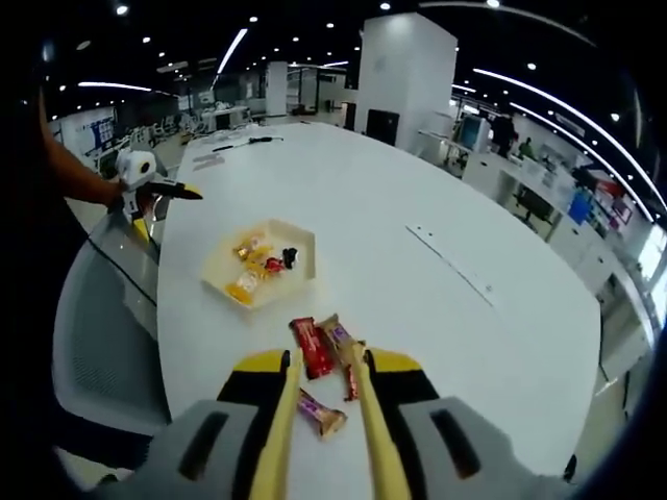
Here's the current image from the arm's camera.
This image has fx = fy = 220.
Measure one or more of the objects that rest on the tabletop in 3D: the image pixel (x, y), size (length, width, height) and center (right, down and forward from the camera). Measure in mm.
purple gold candy bar: [328, 421]; [65, 37, 27]; [-15, 187, 205] mm

